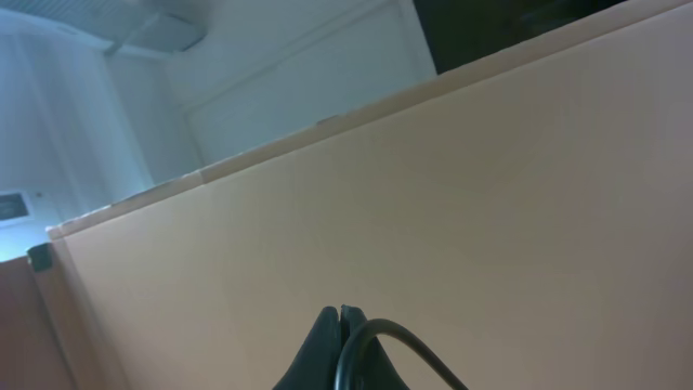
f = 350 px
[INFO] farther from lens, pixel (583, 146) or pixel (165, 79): pixel (165, 79)
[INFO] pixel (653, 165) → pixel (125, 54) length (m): 2.87
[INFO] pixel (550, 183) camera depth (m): 0.55
